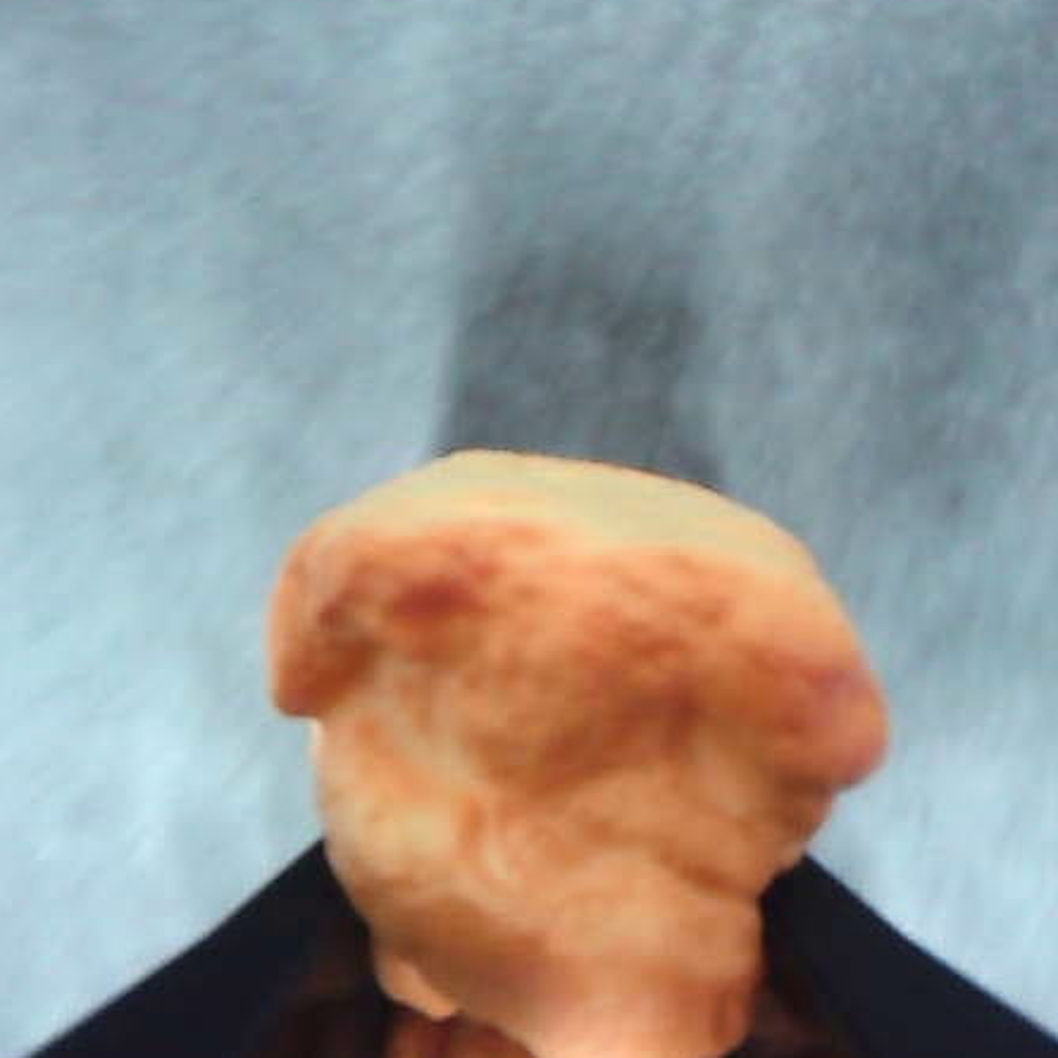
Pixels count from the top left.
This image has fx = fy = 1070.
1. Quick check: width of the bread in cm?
4.6
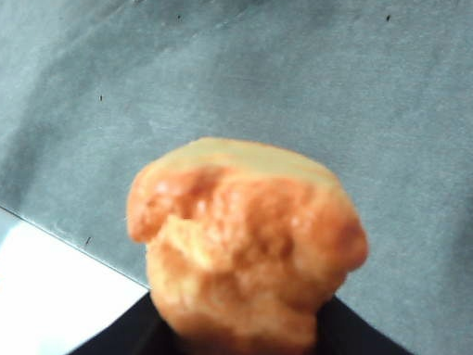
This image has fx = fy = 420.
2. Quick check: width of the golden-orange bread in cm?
4.7
